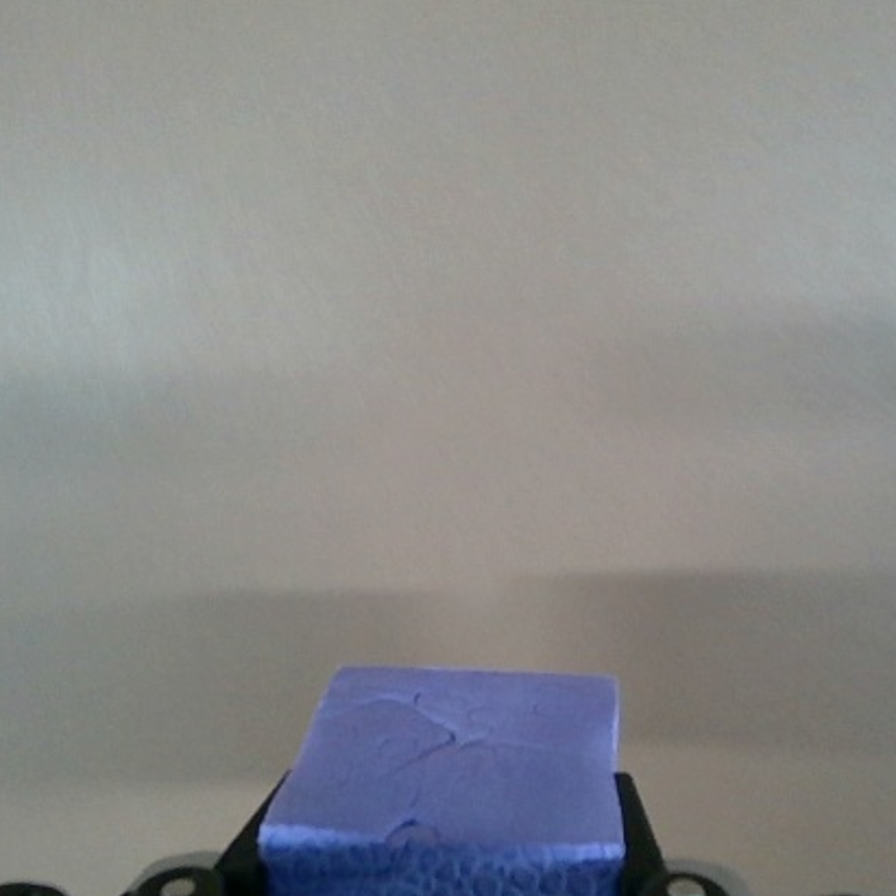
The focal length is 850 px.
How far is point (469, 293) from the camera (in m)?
0.257
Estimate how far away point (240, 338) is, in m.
0.261
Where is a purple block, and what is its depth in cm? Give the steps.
Location: (443, 836)
Endpoints: (262, 850), (622, 850)
Size in pixels = 622 − 262 = 360 px
Physical size ≈ 5.2 cm
Distance from the camera = focal length × physical size / size in pixels = 850 × 5.2 / 360 = 12.3 cm
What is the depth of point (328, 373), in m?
0.263
